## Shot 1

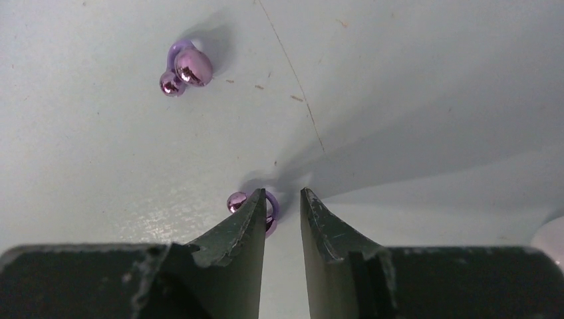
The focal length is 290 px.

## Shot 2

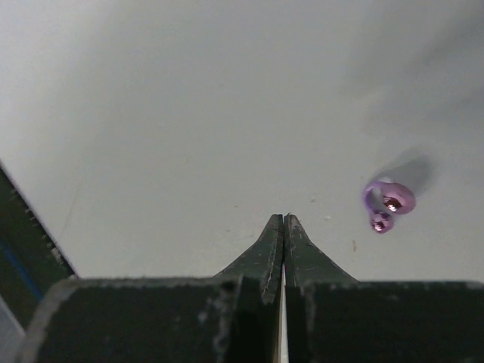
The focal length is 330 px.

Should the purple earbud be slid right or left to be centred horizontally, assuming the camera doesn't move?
left
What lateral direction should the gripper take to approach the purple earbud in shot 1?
left
